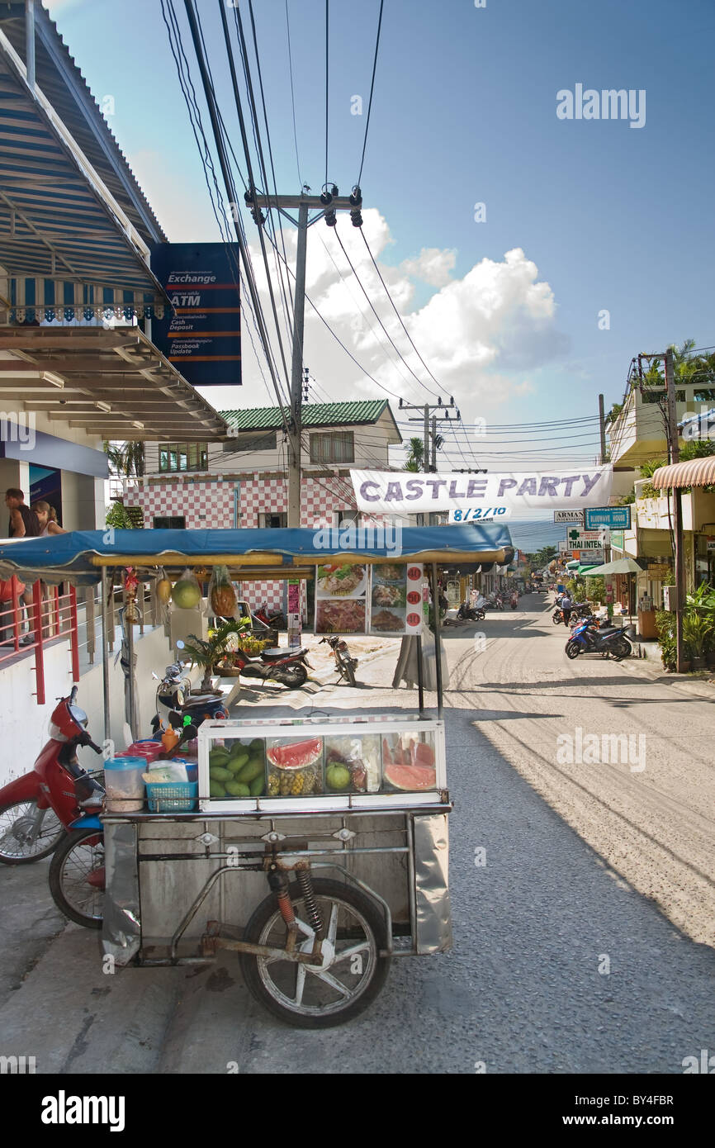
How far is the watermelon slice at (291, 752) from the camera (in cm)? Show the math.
Edge pixels: (266, 758), (322, 751)
Real size ≈ 31.1 cm
Size in the image = √((322 - 266)² + (758 - 751)²) = 56 px
Focal length ≈ 780 px
Depth = focal length · real size / size in the image = 780 · 31.1 / 56 = 433.2 cm
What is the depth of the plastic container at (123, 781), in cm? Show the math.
Edge pixels: (125, 756), (125, 813)
Real size ≈ 29.8 cm
Size in the image = 813 - 756 = 57 px
Depth = focal length · real size / size in the image = 780 · 29.8 / 57 = 407.8 cm
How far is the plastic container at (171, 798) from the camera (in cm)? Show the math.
Edge pixels: (146, 799), (197, 797)
Real size ≈ 26.7 cm
Size in the image = √((197 - 146)² + (799 - 797)²) = 51 px
Depth = focal length · real size / size in the image = 780 · 26.7 / 51 = 408.4 cm
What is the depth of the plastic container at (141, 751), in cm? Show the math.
Edge pixels: (129, 745), (163, 754)
Real size ≈ 21.7 cm
Size in the image = √((163 - 129)² + (754 - 745)²) = 35 px
Depth = focal length · real size / size in the image = 780 · 21.7 / 35 = 483.6 cm
